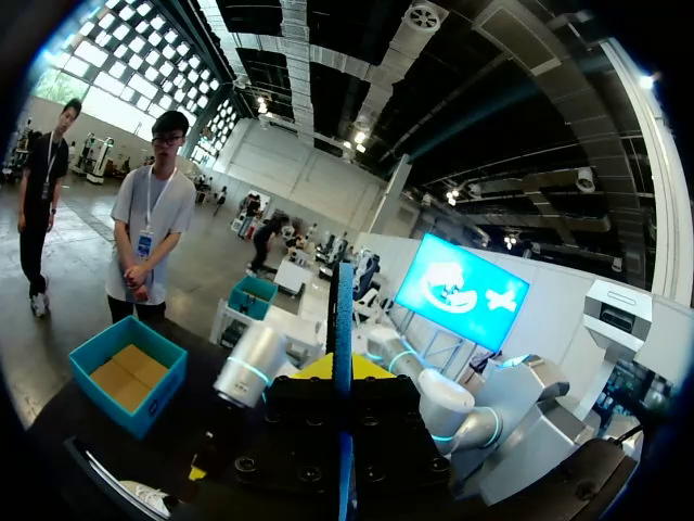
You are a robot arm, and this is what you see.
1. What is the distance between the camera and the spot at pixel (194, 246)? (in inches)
167.6 inches
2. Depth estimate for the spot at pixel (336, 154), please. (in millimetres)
7889 millimetres
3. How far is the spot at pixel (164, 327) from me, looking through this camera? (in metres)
0.819 metres
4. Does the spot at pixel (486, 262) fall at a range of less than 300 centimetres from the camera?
yes
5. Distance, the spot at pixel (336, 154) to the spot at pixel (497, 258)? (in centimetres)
680.2 centimetres
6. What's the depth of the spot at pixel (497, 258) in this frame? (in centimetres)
322.3 centimetres
